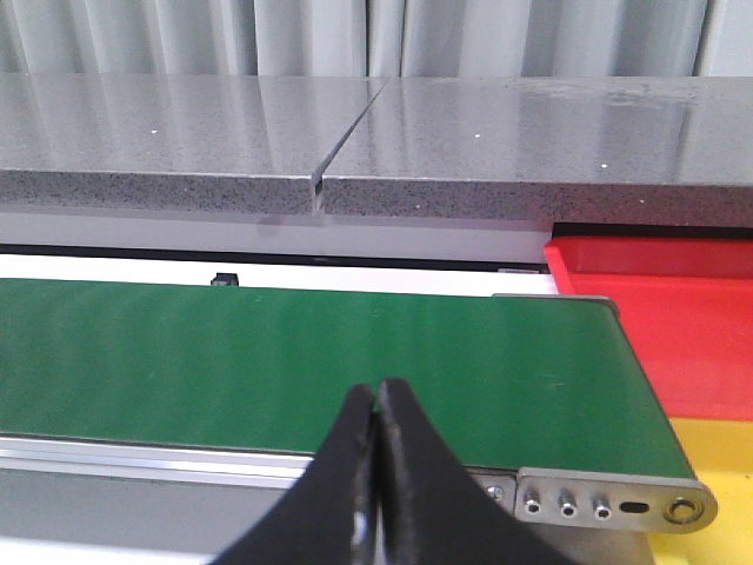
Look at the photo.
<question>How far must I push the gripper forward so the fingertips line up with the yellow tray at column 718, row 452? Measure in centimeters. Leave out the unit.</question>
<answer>17.7</answer>
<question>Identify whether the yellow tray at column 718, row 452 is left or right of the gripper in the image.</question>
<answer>right</answer>
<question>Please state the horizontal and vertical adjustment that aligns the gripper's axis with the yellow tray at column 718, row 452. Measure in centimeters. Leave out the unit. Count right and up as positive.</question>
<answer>(19.1, -14.3)</answer>
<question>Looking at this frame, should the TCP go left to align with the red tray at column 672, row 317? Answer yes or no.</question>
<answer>No.</answer>
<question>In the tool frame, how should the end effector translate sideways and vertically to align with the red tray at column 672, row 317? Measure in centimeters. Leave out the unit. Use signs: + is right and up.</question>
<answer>(24.3, -13.7)</answer>
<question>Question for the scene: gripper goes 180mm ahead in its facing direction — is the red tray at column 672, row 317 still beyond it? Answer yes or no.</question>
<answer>Yes.</answer>
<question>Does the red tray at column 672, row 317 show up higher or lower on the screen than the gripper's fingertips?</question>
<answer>Higher.</answer>
